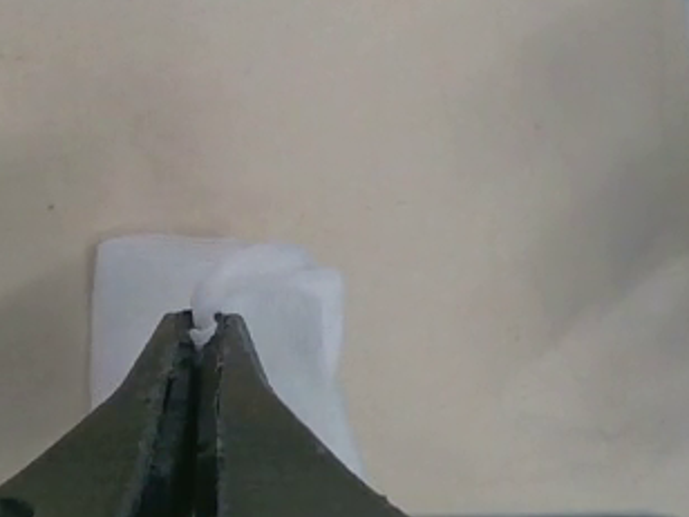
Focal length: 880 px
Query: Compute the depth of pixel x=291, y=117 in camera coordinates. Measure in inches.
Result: It's about 9.8 in away.
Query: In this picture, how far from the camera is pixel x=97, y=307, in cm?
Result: 21.9 cm, roughly.
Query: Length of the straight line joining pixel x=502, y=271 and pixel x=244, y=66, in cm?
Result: Around 11.5 cm.
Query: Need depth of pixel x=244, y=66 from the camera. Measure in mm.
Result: The camera is 240 mm from pixel x=244, y=66.
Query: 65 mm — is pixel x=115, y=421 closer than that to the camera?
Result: No
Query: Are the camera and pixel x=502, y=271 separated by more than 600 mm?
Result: No
